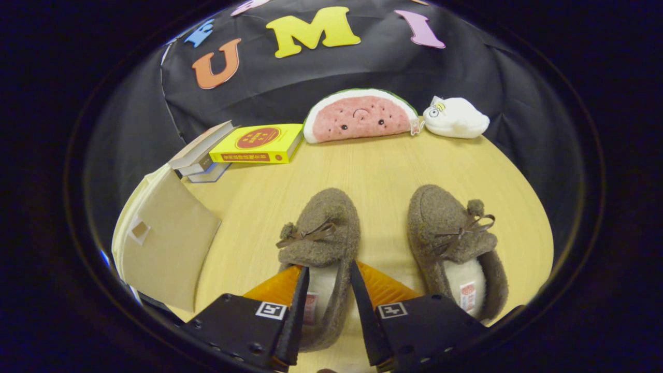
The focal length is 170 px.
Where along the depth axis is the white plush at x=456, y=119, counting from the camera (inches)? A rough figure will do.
12
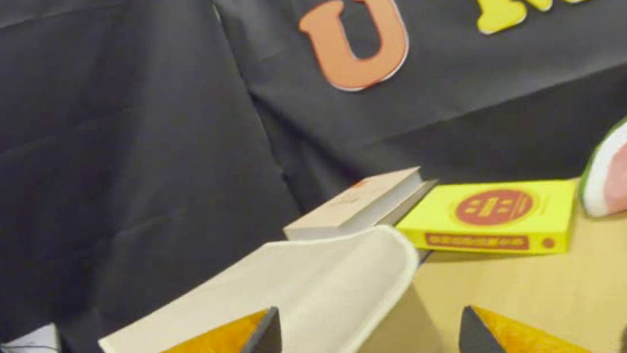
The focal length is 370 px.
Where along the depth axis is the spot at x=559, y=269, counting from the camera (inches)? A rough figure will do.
15
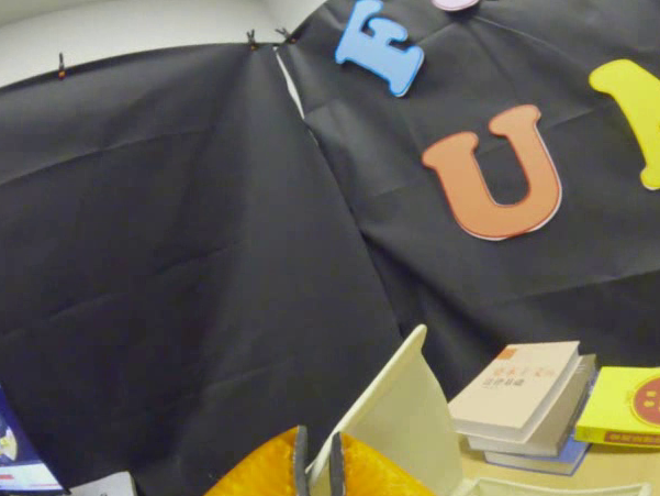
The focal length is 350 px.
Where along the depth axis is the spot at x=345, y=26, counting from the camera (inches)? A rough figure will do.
37
